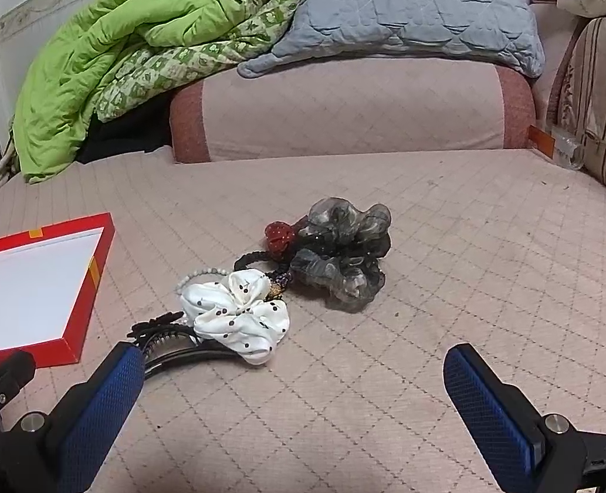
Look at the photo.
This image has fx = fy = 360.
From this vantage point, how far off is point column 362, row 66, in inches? 25.9 in
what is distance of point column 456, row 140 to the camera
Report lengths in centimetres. 67.1 cm
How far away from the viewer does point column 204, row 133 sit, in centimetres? 70.9 cm
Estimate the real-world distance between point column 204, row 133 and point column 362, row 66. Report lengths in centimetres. 35.6 cm
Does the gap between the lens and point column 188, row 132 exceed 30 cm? Yes
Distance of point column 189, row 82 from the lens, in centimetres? 69.6 cm
